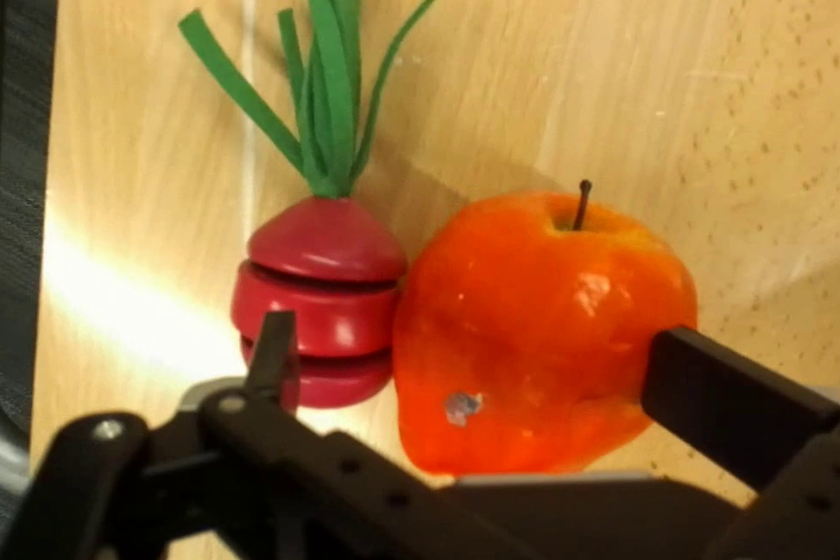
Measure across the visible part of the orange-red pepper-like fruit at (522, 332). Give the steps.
Actual span ≈ 6.5 cm
Edges: (394, 335), (660, 330)
Apparent span = √((660 - 394)² + (335 - 330)²) = 266 px
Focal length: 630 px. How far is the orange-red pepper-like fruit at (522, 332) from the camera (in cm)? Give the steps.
Depth = focal length · actual span / apparent span = 630 · 6.5 / 266 = 15.4 cm
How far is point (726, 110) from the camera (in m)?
0.195
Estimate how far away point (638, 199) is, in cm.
20.3
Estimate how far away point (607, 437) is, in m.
0.154
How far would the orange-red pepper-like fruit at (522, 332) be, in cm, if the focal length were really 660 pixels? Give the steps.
Depth = focal length · actual span / apparent span = 660 · 6.5 / 266 = 16.1 cm
